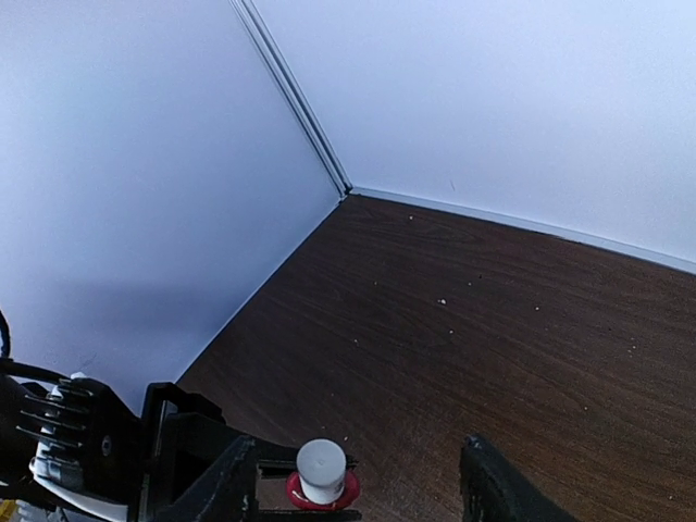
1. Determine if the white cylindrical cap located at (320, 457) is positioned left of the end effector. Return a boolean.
true
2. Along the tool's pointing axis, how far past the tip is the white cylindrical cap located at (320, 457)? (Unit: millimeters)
The approach-axis offset between the TCP and the white cylindrical cap located at (320, 457) is 8mm.
